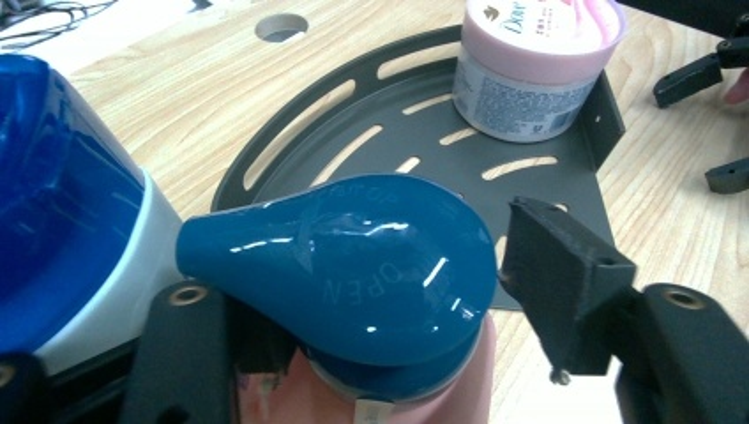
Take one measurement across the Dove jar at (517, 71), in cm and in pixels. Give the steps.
Physical size ≈ 8.8 cm
Endpoints: (456, 71), (601, 71)
Size in pixels = 601 − 456 = 145 px
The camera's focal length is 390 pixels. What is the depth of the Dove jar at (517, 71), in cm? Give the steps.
Depth = focal length × physical size / size in pixels = 390 × 8.8 / 145 = 23.7 cm
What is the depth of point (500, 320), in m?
0.200
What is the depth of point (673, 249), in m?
0.224
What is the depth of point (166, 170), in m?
0.260
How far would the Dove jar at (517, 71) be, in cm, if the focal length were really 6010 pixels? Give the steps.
Depth = focal length × physical size / size in pixels = 6010 × 8.8 / 145 = 364.7 cm
